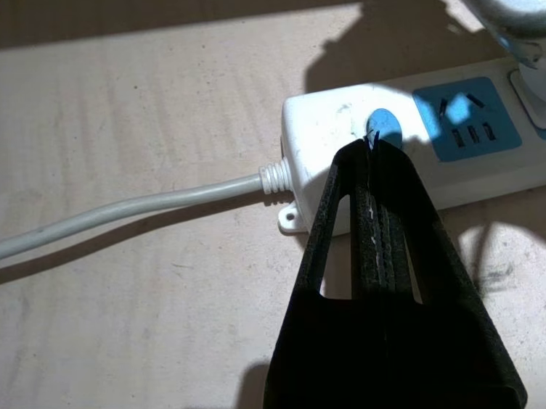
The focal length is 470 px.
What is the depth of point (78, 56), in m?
0.235
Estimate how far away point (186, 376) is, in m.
0.178
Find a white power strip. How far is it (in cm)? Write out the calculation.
Location: (483, 156)
Edge pixels: (469, 65), (492, 197)
Apparent size = sqrt((492 - 469)**2 + (197 - 65)**2) = 134 px
Actual size ~ 5.0 cm
Depth = focal length * actual size / apparent size = 470 * 5.0 / 134 = 17.5 cm
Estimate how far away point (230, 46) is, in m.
0.242
